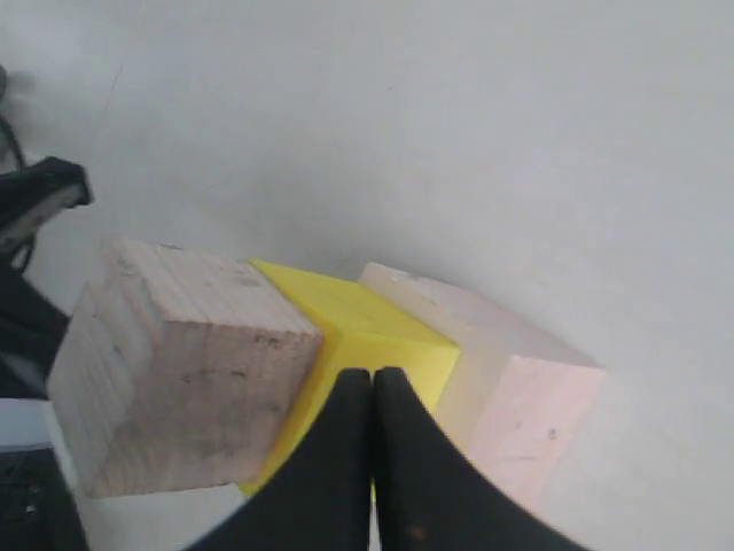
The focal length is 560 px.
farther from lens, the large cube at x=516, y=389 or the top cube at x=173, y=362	large cube
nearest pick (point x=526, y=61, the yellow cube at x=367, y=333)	yellow cube at x=367, y=333
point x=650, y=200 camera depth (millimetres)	246
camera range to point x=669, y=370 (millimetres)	227
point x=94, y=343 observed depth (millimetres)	148
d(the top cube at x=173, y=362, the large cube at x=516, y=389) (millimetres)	120
